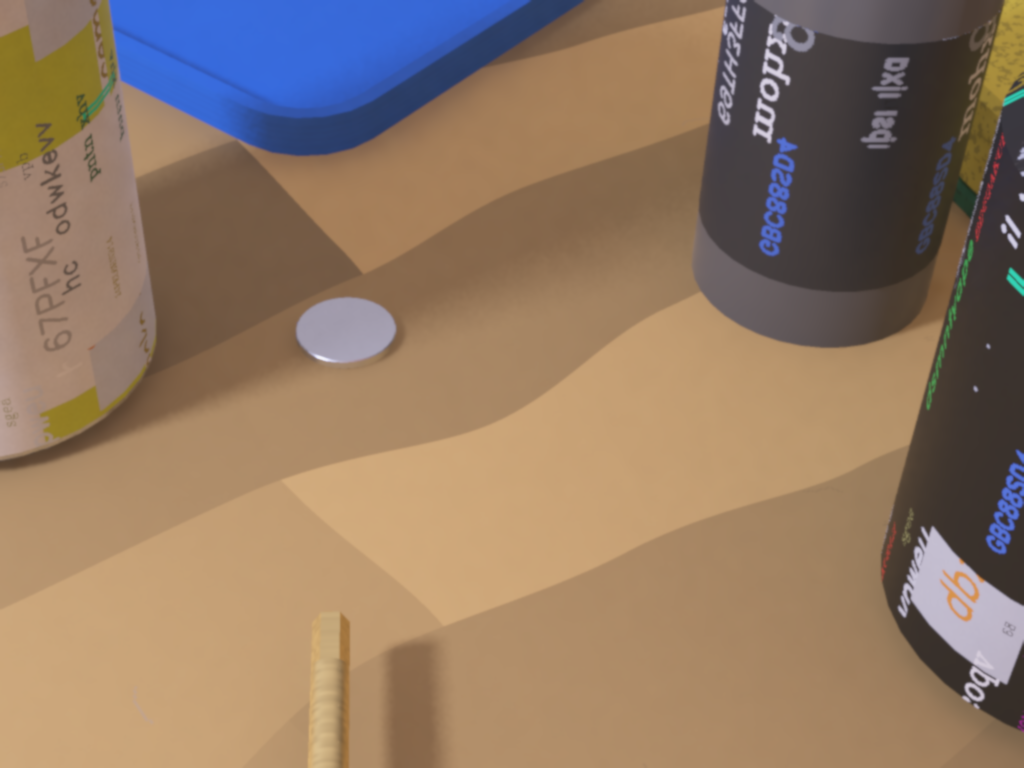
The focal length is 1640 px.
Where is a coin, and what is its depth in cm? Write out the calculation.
Position in the image: (346, 333)
Edges: (296, 333), (395, 333)
Apparent span = 395 - 296 = 99 px
Actual span ≈ 2.0 cm
Distance from the camera = focal length × actual span / apparent span = 1640 × 2.0 / 99 = 33.1 cm
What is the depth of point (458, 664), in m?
0.276
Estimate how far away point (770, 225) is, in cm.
32.5
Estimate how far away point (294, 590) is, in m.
0.287
